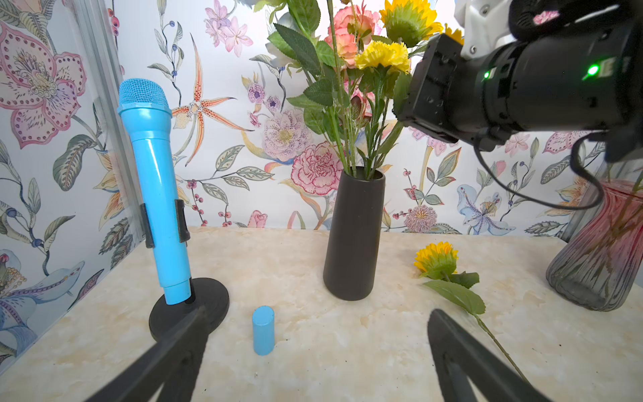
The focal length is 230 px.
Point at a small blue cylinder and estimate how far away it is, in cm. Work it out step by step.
Location: (264, 330)
Edge pixels: (263, 306), (264, 355)
Size in the image = √((264 − 263)² + (355 − 306)²) = 49 px
Real size ≈ 6.5 cm
Depth = focal length × real size ÷ size in the image = 230 × 6.5 ÷ 49 = 30.5 cm
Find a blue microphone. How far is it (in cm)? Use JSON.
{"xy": [153, 180], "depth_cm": 24.4}
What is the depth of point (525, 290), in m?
0.455
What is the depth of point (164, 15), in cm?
43.0
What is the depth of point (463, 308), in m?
0.396
